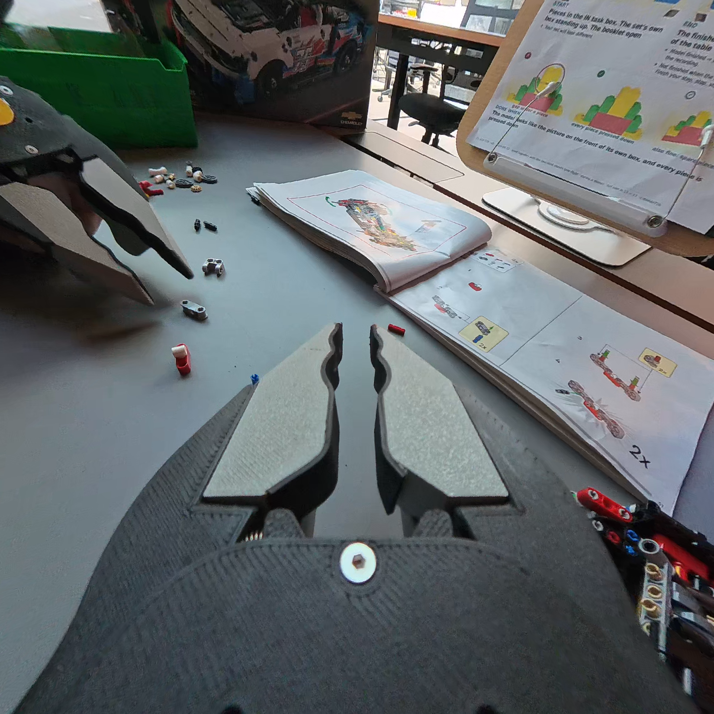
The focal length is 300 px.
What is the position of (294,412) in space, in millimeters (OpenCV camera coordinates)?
(-18, 16, 85)

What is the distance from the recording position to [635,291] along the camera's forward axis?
361 mm

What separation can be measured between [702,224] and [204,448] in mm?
467

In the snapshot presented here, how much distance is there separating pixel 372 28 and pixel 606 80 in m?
0.441

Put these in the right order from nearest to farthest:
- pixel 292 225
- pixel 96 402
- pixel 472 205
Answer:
pixel 96 402, pixel 292 225, pixel 472 205

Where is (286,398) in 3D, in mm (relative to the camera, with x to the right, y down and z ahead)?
(-21, 13, 90)

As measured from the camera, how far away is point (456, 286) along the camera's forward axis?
0.312m

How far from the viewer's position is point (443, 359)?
0.253 meters

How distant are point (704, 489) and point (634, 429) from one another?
51 mm

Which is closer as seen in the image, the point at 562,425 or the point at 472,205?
the point at 562,425

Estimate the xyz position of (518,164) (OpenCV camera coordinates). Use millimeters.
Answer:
(197, -234, 364)

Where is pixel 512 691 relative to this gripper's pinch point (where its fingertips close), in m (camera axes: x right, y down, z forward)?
(0.020, 0.056, -0.115)

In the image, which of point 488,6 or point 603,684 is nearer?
point 603,684

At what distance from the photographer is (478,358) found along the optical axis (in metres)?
0.243

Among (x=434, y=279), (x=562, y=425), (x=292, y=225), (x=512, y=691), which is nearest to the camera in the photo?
(x=512, y=691)

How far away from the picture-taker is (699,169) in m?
0.296

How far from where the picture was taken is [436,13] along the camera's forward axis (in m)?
3.453

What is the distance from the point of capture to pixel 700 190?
29.6 centimetres

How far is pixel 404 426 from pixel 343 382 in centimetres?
14.6

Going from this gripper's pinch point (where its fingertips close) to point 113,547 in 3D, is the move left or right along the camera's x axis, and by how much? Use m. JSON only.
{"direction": "left", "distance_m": 0.044}

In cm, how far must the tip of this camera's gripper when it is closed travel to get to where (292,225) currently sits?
26.3

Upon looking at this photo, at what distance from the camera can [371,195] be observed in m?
0.426

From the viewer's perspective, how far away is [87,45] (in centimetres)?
47.9

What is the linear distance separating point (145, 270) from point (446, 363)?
0.947 feet

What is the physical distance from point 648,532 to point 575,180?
1.192 ft

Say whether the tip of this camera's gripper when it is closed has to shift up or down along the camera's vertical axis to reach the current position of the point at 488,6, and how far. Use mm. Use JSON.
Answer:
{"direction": "up", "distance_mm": 2244}

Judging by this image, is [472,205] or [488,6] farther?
[488,6]
